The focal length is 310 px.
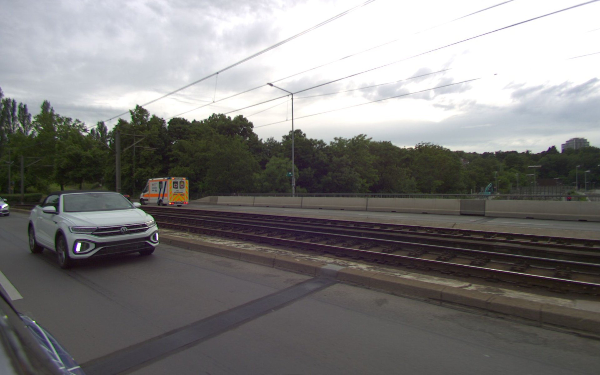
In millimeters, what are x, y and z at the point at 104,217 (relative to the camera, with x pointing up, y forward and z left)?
(-708, 7283, 4468)

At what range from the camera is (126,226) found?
7596 mm

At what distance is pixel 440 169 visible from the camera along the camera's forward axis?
7379 cm

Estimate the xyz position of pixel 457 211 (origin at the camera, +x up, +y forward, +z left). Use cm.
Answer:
(-139, 1799, -938)

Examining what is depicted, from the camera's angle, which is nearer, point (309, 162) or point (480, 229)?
point (480, 229)

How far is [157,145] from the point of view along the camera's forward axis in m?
51.9

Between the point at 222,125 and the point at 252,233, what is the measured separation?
5121 centimetres

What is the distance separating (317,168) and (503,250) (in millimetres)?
36511

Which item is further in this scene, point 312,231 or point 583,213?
point 583,213

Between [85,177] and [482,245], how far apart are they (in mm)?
64379

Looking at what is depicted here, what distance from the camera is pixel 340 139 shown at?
52.0m

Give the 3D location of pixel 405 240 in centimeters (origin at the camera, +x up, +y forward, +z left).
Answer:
(-150, 885, -312)

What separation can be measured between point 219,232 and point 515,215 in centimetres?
1508

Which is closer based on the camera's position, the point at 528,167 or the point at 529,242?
the point at 529,242

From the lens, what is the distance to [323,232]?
10.8 m

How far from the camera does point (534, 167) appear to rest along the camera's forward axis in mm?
46991

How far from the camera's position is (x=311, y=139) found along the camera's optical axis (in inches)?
1721

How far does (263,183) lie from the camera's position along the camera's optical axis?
38.2 meters

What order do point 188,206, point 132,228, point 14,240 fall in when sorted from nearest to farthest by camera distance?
point 132,228
point 14,240
point 188,206

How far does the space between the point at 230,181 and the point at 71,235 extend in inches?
1201

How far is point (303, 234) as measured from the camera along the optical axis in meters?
10.1

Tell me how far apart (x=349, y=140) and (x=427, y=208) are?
102 ft

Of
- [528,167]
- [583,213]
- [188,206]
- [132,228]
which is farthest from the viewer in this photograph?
[528,167]
